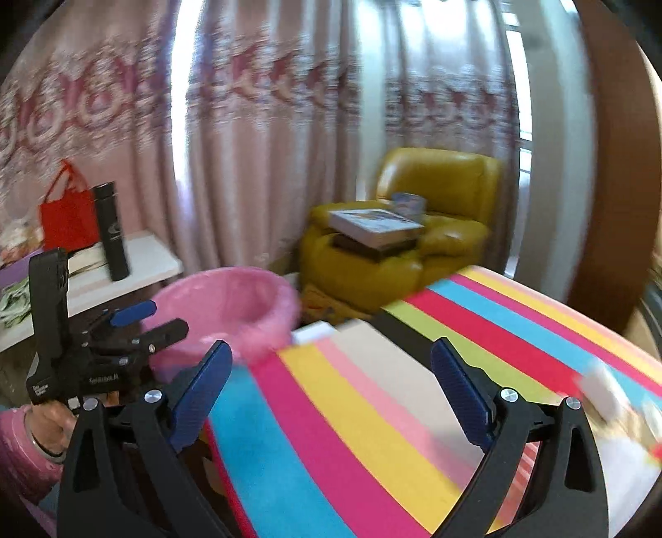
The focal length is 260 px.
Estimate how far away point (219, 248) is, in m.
1.120
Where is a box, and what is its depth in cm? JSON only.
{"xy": [375, 228], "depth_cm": 110.3}
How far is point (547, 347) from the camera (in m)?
0.268
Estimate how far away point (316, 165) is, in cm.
146.8
